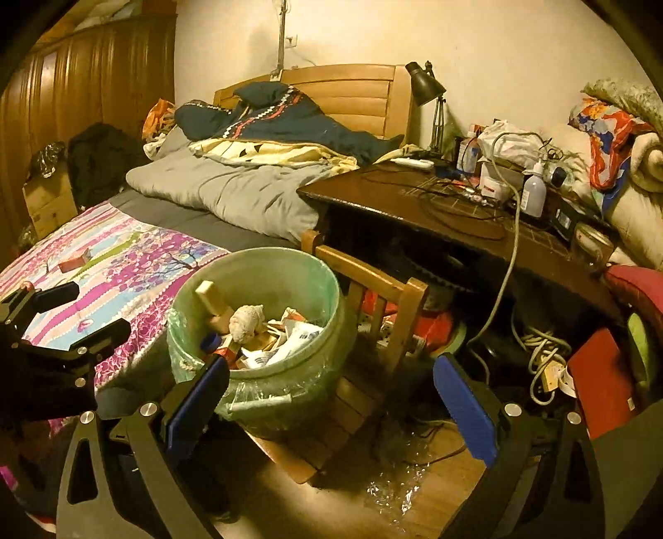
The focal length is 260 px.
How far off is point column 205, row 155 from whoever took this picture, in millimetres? It's about 909 mm away.
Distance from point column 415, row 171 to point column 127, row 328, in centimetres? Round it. ~85 cm
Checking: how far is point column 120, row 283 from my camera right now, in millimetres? I'd say 420 mm.
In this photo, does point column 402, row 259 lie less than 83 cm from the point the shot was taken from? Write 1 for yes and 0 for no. 1
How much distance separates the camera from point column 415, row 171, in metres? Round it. It's roughly 0.75 m from the lens.
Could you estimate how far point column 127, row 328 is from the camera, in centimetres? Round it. Approximately 13 cm.
